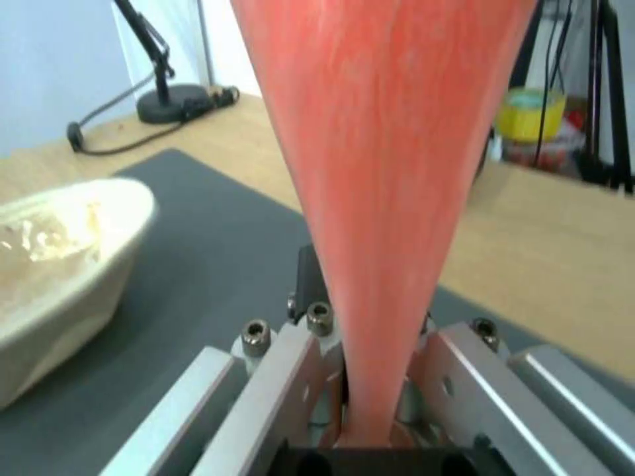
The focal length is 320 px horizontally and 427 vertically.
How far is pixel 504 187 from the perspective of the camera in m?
0.42

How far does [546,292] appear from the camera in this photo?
291 millimetres

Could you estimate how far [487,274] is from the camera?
0.31 m

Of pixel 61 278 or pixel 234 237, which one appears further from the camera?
pixel 234 237

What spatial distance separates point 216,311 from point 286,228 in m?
0.12

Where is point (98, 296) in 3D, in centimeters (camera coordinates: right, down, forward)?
(-16.2, 3.3, 23.5)

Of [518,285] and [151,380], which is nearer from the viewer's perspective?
[151,380]

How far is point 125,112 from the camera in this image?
1036 mm

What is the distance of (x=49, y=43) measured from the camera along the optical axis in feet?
2.81

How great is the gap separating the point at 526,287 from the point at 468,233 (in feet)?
0.26

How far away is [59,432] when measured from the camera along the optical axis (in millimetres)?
220

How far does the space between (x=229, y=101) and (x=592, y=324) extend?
656 mm

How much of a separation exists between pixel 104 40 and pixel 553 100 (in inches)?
46.38

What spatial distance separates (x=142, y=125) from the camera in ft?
2.07

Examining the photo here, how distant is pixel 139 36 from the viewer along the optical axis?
0.64m

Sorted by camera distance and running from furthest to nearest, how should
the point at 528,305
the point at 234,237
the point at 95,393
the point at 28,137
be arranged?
the point at 28,137 > the point at 234,237 > the point at 528,305 > the point at 95,393

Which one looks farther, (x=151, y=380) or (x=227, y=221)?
(x=227, y=221)

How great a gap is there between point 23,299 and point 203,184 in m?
0.23

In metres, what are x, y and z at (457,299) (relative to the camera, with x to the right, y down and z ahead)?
(0.125, 0.043, 0.288)

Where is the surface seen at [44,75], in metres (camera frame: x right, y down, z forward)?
(-0.737, -0.326, 0.861)

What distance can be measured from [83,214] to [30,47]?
0.83 m

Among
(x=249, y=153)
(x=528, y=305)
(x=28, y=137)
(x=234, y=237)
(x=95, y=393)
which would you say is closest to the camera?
(x=95, y=393)

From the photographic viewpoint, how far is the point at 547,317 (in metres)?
0.27
